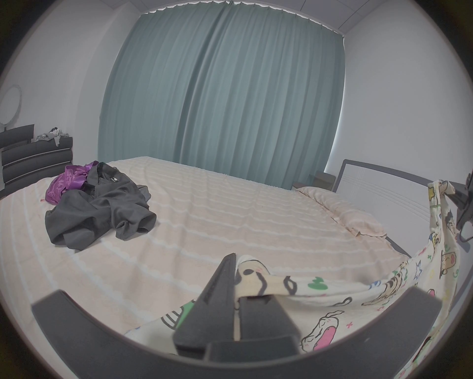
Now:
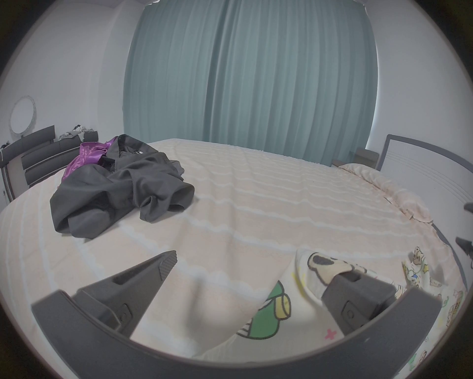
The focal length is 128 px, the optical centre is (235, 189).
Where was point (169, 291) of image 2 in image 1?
[136, 283]
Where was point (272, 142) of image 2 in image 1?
[237, 166]
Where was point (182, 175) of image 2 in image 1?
[148, 202]
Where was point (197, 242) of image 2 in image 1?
[155, 254]
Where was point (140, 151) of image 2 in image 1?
[115, 178]
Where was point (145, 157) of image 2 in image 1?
[120, 186]
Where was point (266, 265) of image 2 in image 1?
[199, 271]
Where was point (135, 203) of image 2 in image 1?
[112, 225]
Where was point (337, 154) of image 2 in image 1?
[297, 177]
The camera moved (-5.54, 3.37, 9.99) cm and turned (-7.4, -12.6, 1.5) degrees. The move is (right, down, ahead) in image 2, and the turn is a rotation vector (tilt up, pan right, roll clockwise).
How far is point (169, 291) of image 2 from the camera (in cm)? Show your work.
Same point in image 1: (136, 283)
Lens distortion: too large to triangulate
Estimated depth: about 10.3 cm
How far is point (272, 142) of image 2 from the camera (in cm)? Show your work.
Same point in image 1: (237, 166)
Lens distortion: small
Corrected for the turn = (237, 166) rotated by (7.4, 12.6, -1.5) degrees = (265, 147)
Parallax in x = 265 - 272 = -7 px, too small to triangulate
Estimated depth: about 120.8 cm
